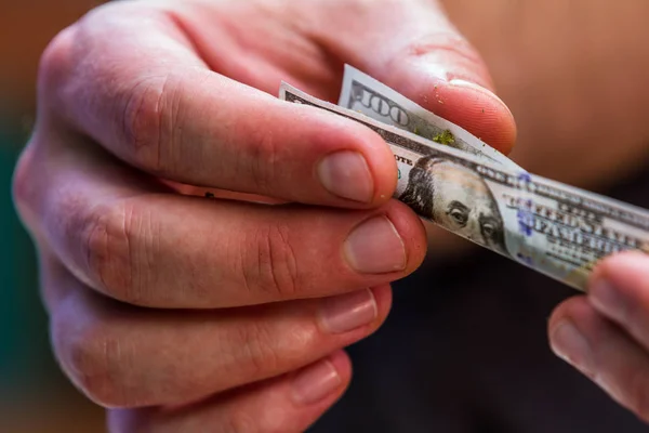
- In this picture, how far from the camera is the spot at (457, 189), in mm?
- 180mm
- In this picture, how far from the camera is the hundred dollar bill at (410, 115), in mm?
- 190mm
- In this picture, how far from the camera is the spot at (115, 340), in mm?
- 204mm
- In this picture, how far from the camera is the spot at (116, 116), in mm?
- 193mm
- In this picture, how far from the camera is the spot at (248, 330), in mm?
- 200mm
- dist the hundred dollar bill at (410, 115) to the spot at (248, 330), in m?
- 0.057m
